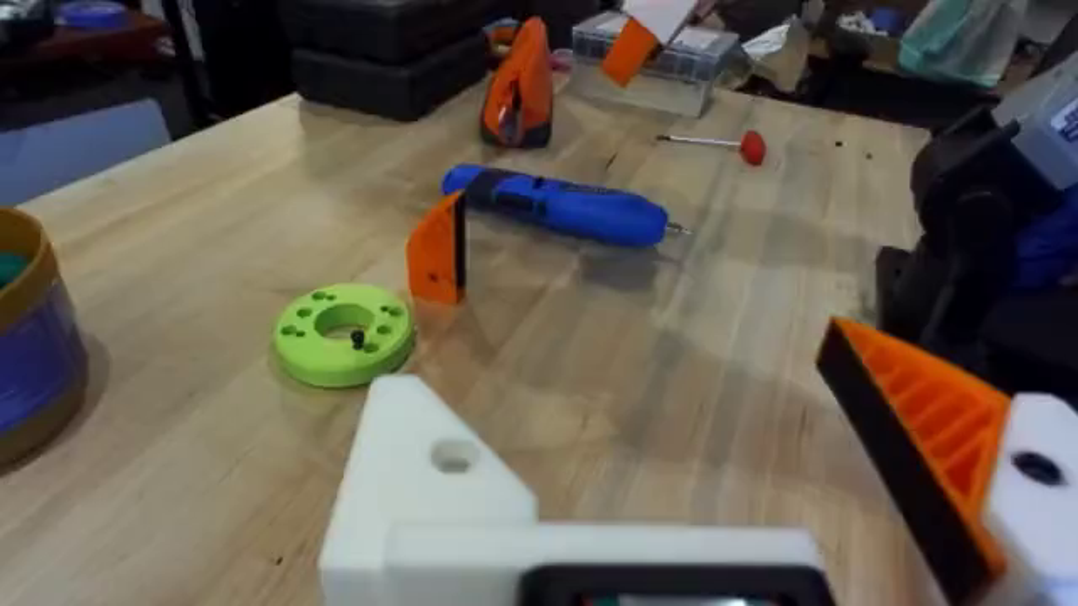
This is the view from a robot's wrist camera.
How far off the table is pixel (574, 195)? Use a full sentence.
Pixel (574, 195) is 1.6 inches above the table.
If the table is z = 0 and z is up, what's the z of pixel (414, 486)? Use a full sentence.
Pixel (414, 486) is 7.4 inches above the table.
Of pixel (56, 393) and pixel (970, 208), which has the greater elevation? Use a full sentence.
The one that's higher is pixel (970, 208).
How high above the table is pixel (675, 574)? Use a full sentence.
Pixel (675, 574) is 7.9 inches above the table.
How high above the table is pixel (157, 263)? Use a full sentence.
Measured up from the table, pixel (157, 263) is at 0.0 inches.
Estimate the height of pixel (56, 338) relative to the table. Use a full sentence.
Relative to the table, the height of pixel (56, 338) is 2.3 inches.
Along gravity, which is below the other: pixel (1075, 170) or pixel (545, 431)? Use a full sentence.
Of pixel (1075, 170) and pixel (545, 431), pixel (545, 431) is lower.
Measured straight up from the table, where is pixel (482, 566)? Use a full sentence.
Relative to the table, the height of pixel (482, 566) is 7.9 inches.
